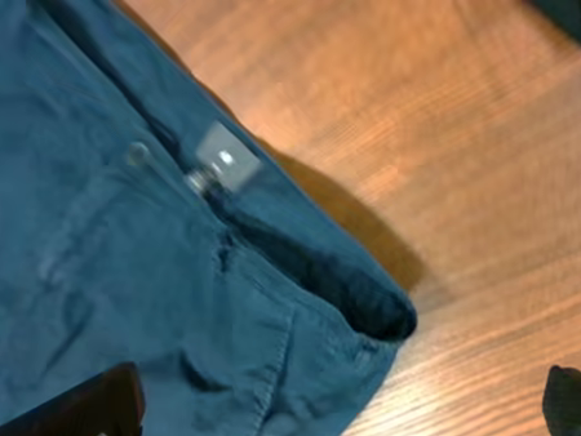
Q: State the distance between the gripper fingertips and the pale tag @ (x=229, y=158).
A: 9.0 inches in a straight line.
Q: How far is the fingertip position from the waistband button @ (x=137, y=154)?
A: The waistband button @ (x=137, y=154) is 11.0 inches away.
